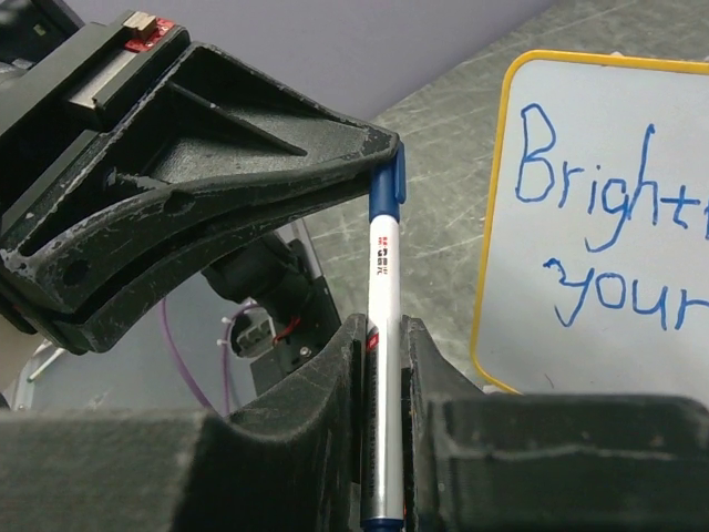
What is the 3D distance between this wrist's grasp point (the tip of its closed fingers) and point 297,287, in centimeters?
44.1

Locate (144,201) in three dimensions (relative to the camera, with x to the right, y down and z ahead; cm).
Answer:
(-5.9, -1.8, 14.3)

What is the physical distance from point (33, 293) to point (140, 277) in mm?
30

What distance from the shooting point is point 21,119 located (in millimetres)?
139

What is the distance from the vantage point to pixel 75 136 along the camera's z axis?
0.513 feet

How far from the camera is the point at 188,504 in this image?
0.130 ft

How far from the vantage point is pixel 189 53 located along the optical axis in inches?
6.65

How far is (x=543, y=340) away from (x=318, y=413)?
33.8 cm

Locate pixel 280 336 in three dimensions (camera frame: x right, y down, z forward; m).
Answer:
(-0.088, 0.086, 0.603)

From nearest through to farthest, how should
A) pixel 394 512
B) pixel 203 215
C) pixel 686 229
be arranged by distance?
1. pixel 394 512
2. pixel 203 215
3. pixel 686 229

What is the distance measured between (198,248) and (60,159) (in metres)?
0.047

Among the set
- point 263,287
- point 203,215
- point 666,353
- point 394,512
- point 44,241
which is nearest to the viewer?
point 394,512

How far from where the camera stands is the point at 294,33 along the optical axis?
0.693 metres

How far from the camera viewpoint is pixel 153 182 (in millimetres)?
149

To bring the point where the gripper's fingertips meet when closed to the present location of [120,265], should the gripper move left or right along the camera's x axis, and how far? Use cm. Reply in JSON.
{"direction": "left", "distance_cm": 8.0}

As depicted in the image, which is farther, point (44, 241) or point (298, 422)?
point (44, 241)

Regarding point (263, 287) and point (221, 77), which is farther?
point (263, 287)

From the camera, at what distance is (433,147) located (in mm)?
685

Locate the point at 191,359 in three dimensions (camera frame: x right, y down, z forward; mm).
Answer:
(-216, 125, 670)

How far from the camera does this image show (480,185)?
0.603m

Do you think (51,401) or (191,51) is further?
(51,401)

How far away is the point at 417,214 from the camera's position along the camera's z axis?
0.628 m

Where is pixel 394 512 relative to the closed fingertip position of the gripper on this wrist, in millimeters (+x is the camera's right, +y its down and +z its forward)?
(-2, 36, -45)

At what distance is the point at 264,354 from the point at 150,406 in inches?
6.90

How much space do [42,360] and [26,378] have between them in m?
0.034

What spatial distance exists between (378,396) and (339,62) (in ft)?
2.305

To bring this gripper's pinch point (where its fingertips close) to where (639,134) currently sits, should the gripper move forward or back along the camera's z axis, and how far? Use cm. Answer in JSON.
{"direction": "forward", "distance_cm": 12.8}
